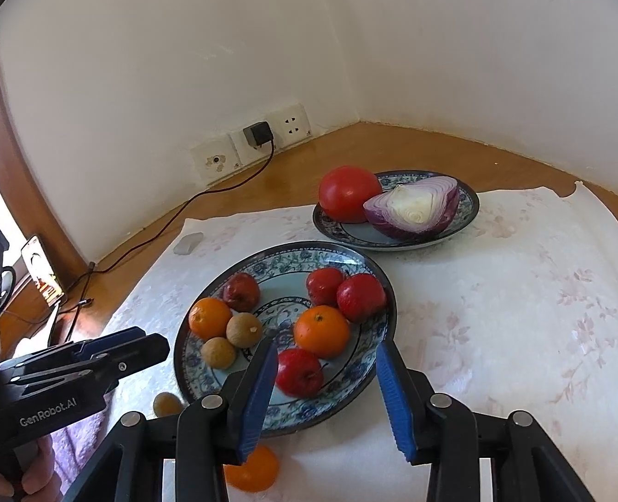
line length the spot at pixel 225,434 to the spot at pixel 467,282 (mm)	197
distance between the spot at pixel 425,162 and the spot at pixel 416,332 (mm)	308
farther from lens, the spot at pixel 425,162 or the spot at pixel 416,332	spot at pixel 425,162
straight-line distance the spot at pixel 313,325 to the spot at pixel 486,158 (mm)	382
